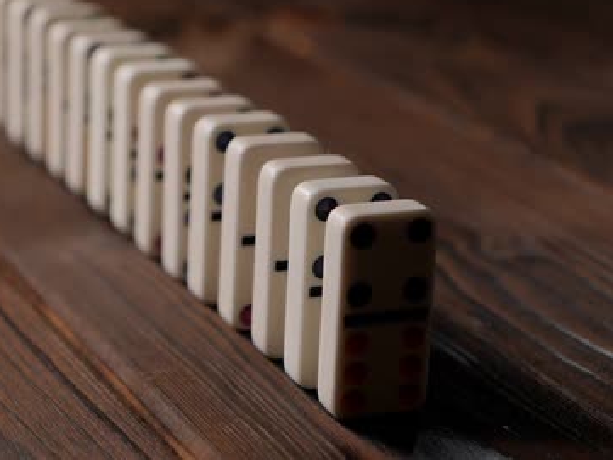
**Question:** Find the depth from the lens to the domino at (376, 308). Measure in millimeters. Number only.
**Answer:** 506

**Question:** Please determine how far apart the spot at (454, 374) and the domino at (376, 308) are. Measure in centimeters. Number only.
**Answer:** 4.6

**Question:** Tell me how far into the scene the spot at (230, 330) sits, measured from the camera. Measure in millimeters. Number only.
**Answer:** 563

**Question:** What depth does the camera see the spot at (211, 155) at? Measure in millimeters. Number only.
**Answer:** 558

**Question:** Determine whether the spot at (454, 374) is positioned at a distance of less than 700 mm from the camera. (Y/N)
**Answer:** Y

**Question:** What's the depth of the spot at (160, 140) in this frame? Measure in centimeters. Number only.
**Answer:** 59.3

